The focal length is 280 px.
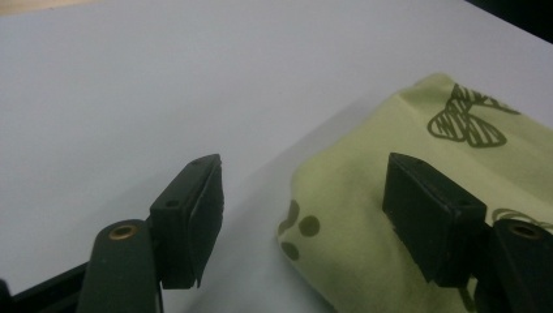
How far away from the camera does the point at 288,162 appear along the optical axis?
0.150 metres

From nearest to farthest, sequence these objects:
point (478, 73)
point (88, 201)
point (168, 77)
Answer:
point (88, 201) → point (168, 77) → point (478, 73)

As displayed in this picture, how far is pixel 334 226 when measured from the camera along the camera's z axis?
9.2cm

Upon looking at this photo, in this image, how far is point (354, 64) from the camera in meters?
0.217

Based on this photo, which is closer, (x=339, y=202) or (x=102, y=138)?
(x=339, y=202)

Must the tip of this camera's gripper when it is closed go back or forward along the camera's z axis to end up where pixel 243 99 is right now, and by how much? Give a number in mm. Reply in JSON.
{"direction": "forward", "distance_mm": 59}

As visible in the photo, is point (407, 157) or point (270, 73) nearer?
point (407, 157)

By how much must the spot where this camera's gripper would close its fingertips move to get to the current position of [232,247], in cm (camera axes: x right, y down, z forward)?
(-2.8, 3.1, 0.5)

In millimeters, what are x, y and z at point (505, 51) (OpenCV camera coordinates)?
(227, -104, 279)

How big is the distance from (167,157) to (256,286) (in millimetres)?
74

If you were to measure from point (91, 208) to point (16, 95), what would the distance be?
8.2 centimetres

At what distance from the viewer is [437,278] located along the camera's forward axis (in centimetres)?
7.2

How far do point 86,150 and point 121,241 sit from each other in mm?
94

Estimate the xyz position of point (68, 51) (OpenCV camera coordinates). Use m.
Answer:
(-0.127, -0.063, 0.170)

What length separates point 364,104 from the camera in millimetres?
191

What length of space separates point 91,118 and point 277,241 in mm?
113

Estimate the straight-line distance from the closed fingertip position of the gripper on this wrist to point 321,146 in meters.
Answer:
0.052

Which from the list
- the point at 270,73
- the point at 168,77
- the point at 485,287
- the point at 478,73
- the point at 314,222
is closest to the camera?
the point at 485,287

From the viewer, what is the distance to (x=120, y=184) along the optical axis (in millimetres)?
126

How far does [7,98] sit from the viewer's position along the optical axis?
0.466ft

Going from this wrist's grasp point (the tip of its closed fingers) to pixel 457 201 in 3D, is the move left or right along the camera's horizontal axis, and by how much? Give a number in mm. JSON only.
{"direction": "right", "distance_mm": 35}

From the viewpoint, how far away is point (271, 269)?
116mm

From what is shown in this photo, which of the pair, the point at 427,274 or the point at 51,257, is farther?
the point at 51,257

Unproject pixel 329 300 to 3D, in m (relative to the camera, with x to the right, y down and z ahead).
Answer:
(0.016, 0.045, 0.089)

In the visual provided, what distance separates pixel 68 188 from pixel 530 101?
0.324 meters

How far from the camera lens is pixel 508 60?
269mm

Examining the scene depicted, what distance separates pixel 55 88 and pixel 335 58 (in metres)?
0.183
